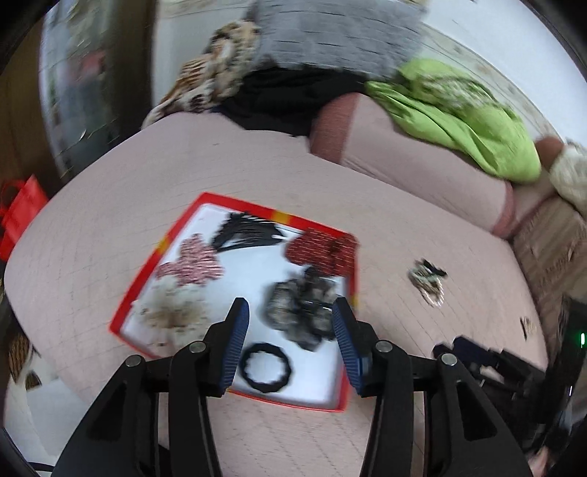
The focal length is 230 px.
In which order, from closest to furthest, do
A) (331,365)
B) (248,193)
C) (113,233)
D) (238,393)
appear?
(238,393), (331,365), (113,233), (248,193)

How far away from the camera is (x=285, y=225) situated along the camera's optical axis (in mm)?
366

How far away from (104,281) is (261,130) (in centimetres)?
57.1

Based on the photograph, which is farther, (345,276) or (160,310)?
(345,276)

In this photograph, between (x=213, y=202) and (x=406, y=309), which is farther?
(x=213, y=202)

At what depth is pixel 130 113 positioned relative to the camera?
71.4 cm

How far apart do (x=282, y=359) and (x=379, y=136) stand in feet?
1.992

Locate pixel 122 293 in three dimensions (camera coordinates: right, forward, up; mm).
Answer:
(-224, 232, -63)

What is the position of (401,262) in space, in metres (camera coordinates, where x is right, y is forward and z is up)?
(0.205, 0.388, -0.031)

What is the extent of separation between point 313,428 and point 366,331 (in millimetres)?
188

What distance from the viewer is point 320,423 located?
0.619 feet

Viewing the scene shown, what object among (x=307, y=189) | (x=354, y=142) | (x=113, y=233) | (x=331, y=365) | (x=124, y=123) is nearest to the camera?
(x=331, y=365)

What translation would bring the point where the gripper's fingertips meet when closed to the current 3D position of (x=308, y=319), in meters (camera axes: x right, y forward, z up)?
(0.017, 0.095, -0.042)

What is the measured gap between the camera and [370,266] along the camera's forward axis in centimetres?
36.4

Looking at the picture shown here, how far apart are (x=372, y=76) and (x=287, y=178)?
490 mm

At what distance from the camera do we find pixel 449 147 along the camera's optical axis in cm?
52.0

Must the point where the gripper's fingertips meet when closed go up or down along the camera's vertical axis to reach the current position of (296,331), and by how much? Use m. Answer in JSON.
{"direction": "down", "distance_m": 0.056}

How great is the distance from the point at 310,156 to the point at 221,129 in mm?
277

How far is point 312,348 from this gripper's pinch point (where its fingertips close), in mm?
135

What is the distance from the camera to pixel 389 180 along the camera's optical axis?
61.5 centimetres

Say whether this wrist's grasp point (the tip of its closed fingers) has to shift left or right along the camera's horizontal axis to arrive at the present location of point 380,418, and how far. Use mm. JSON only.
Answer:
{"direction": "right", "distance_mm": 24}

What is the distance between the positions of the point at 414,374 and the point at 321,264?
25.4cm

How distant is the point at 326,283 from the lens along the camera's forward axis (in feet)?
0.823

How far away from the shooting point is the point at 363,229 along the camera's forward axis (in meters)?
0.425

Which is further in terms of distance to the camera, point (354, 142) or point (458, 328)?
point (354, 142)

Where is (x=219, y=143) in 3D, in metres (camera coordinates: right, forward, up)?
(-0.190, 0.530, 0.270)

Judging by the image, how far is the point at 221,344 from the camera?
0.270 feet
